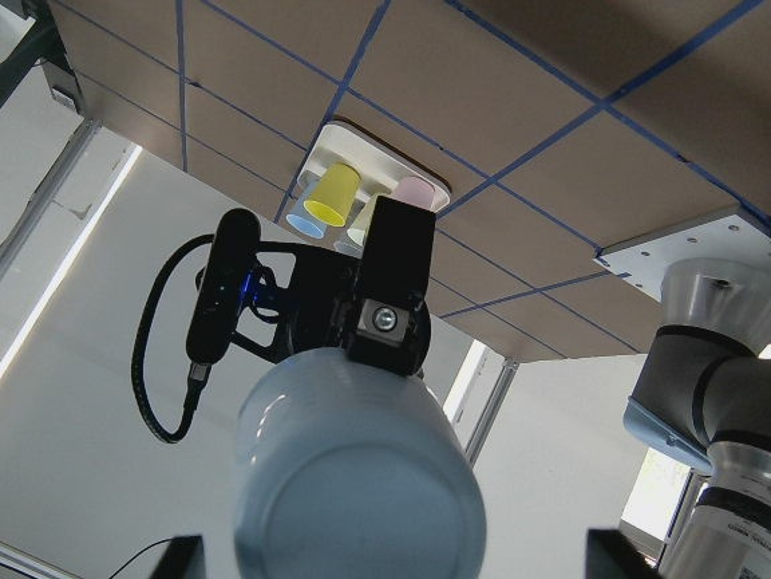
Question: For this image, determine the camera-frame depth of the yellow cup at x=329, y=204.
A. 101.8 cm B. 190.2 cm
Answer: A. 101.8 cm

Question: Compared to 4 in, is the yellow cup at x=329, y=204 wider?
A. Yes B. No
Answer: B. No

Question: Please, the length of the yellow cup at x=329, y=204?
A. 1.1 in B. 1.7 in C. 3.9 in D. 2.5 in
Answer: C. 3.9 in

